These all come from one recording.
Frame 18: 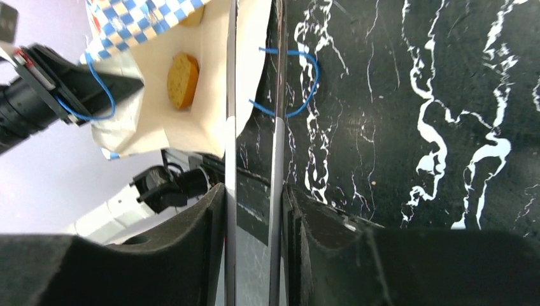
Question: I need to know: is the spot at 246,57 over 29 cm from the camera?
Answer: yes

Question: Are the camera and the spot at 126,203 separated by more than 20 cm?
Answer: yes

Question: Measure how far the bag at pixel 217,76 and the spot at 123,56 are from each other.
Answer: roughly 14.3 cm

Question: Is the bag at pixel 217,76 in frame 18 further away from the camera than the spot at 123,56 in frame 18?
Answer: yes

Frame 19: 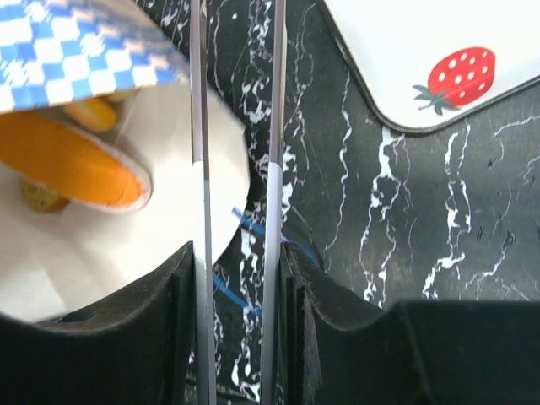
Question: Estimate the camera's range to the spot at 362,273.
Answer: roughly 35.2 cm

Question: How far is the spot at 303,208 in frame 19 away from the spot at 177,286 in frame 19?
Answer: roughly 27.3 cm

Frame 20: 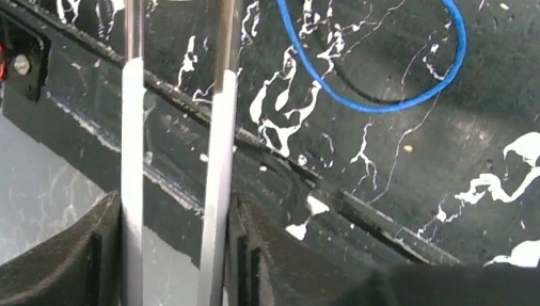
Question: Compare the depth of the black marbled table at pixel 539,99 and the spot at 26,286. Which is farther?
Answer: the black marbled table at pixel 539,99

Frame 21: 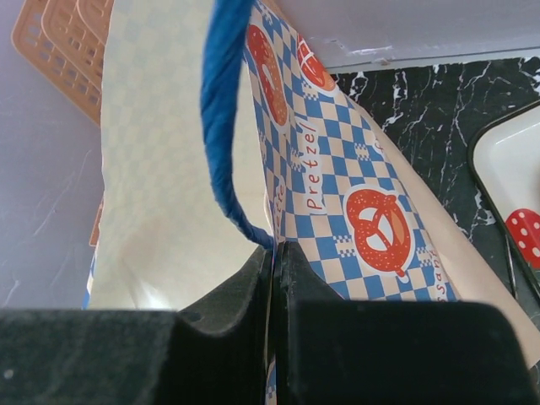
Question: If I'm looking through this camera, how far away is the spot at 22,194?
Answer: roughly 57.8 cm

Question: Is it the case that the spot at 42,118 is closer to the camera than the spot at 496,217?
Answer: no

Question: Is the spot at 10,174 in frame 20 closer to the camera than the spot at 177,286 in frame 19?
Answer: no

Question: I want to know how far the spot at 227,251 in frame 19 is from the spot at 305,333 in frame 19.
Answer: roughly 33.0 cm

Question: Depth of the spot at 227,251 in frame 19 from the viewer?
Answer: roughly 40.3 cm

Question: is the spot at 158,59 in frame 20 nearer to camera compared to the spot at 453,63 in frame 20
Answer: no

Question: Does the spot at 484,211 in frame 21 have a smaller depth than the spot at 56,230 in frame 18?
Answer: yes

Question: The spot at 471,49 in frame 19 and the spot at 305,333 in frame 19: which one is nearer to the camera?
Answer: the spot at 305,333 in frame 19

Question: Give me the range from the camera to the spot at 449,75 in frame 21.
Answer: roughly 44.0 cm

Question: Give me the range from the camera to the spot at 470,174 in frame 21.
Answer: roughly 39.1 cm

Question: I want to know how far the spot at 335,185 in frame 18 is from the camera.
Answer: roughly 32.8 cm

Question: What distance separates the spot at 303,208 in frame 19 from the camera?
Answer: roughly 36.7 cm

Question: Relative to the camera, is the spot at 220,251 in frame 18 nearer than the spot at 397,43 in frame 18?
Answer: yes

